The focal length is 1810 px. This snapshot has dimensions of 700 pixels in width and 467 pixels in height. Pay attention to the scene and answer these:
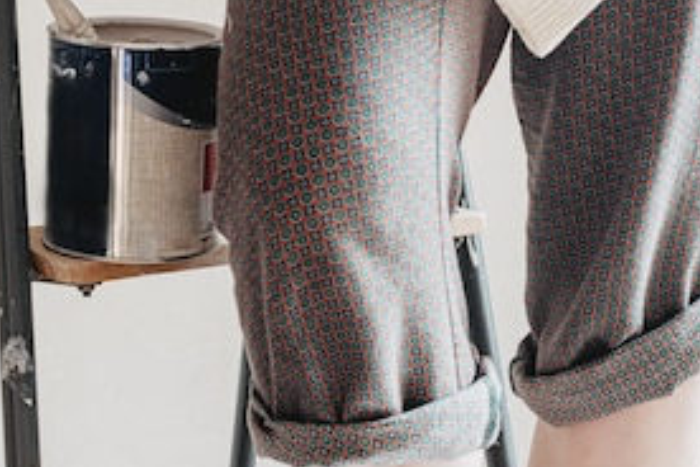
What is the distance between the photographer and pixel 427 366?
898 mm

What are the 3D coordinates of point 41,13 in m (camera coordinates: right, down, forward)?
(-0.23, -0.17, 1.37)

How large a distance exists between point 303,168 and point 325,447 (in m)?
0.14

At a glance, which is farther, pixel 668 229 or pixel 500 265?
pixel 500 265

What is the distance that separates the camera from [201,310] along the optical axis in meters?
1.49

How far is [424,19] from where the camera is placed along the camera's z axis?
891 mm

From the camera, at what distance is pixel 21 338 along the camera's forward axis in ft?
3.10

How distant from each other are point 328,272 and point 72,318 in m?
0.61

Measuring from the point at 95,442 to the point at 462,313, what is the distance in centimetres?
61

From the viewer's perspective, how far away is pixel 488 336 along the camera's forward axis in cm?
118

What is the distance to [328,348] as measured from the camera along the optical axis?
871 mm

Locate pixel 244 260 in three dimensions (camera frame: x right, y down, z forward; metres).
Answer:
(-0.05, 0.01, 0.89)

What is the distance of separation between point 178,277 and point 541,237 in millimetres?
570

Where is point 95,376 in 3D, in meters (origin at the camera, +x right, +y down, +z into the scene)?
(-0.20, 0.11, 1.45)

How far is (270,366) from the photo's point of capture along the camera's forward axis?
891 mm

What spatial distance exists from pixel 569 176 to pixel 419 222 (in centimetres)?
9

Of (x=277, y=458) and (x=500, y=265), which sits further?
(x=500, y=265)

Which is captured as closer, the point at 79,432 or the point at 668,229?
the point at 668,229

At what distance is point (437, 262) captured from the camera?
904 millimetres

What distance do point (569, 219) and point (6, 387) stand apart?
0.31m

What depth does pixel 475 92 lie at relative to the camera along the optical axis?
0.96 metres
